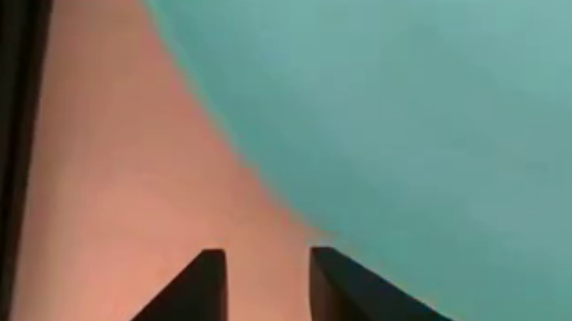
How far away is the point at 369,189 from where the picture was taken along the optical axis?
0.519 feet

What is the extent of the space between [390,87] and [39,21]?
8.7 cm

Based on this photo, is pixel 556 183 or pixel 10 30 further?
pixel 556 183

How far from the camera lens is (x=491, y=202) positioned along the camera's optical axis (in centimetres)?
15.7

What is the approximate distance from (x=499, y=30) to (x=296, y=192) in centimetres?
6.2

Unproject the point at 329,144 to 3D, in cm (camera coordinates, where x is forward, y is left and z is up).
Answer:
(15.8, -1.1, 0.4)

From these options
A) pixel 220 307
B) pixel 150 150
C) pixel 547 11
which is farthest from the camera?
pixel 150 150

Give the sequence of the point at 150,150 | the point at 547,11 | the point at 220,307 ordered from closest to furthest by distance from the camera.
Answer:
1. the point at 220,307
2. the point at 547,11
3. the point at 150,150

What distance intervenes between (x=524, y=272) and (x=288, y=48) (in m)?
0.082

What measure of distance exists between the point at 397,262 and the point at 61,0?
0.387ft

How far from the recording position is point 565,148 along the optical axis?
0.502 ft

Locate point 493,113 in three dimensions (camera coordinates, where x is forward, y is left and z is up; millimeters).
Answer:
(154, -50, 12)

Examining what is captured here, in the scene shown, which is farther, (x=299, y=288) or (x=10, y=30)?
(x=299, y=288)

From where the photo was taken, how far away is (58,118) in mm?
172

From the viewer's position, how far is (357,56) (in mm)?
156

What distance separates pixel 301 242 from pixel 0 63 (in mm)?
90

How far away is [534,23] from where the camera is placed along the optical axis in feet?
0.491

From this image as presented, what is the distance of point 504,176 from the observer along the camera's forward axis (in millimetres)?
156

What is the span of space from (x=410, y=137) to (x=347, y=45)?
0.028 m

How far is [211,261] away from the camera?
0.328 feet

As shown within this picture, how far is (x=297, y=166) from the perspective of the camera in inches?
6.05

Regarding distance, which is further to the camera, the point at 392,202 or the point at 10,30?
the point at 392,202

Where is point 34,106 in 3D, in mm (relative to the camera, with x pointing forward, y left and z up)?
(148, 65, 14)
